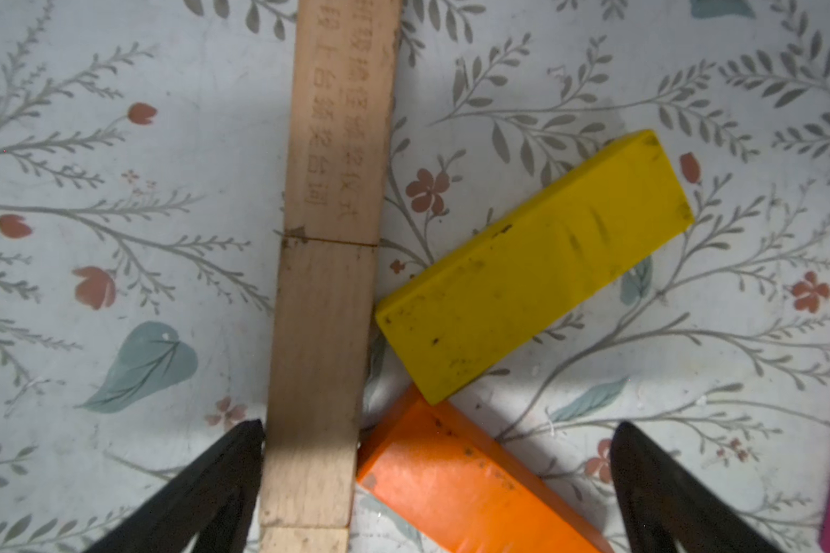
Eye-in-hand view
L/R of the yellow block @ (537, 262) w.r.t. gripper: right
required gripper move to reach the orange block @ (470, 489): 8mm right, 20mm down, 1mm forward
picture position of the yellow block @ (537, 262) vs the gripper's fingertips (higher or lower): higher
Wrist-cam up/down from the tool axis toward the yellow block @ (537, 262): up
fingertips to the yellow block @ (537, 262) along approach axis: 24mm
